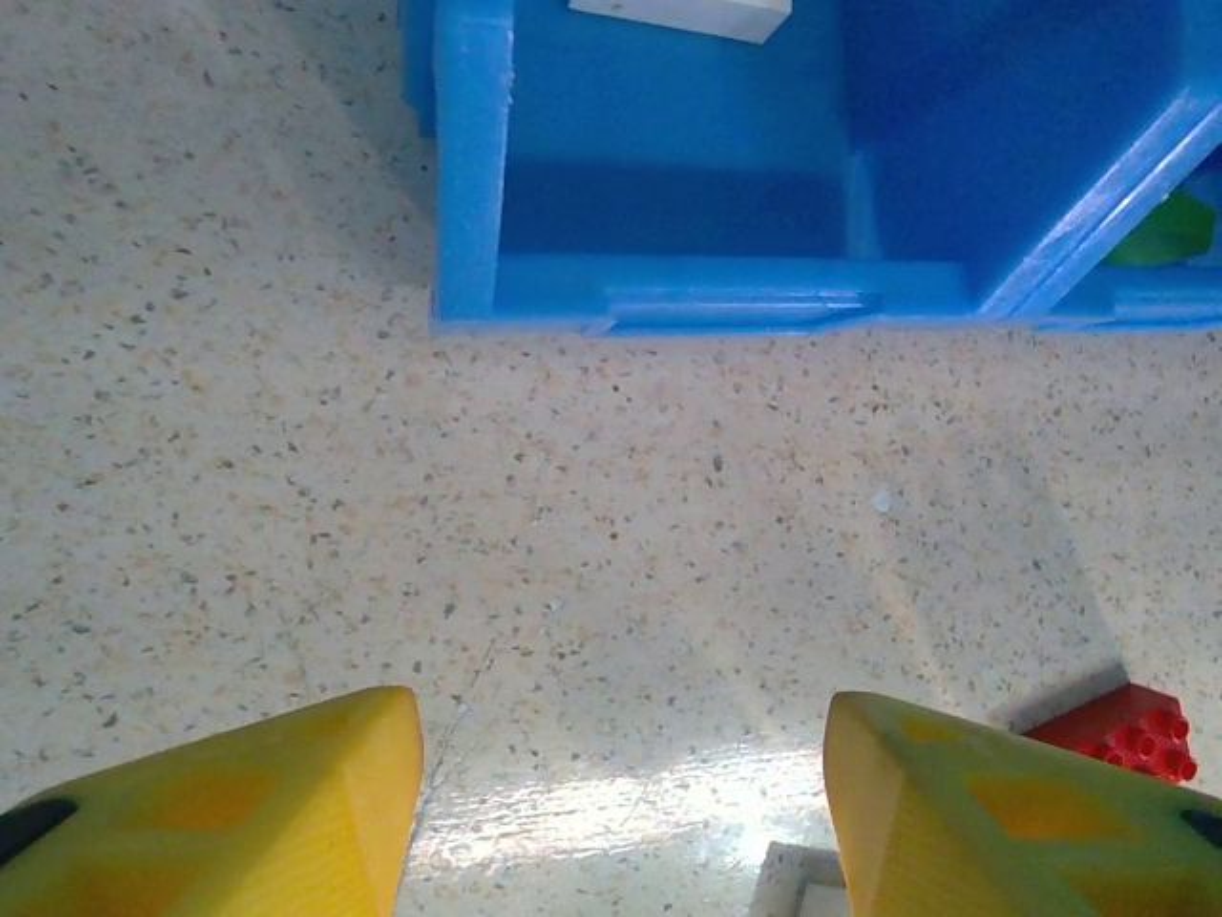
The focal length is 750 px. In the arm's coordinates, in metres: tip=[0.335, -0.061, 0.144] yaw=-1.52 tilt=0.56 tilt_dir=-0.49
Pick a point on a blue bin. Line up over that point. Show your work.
Blue bin: pixel (905, 161)
Spot straight below the gripper: (485, 572)
Gap right in the image ≈ 0.119 m
Gap up in the image ≈ 0.122 m
Image right, in the arm's axes = (cos(yaw), sin(yaw)) = (cos(-1.52), sin(-1.52)) = (0.051, -0.999)
Image up, in the arm's axes = (-sin(yaw), cos(yaw)) = (0.999, 0.051)
Move = gap right × image right + gap up × image up = 0.119 × (0.051, -0.999) + 0.122 × (0.999, 0.051) = (0.128, -0.113) m
Goal = tip + move = (0.335, -0.061) + (0.128, -0.113) = (0.463, -0.174) m
Length of the move = √(0.128² + (-0.113)²) = 0.171 m
Already lined up (within 0.02 m)? 0.171 ≥ 0.02, so no
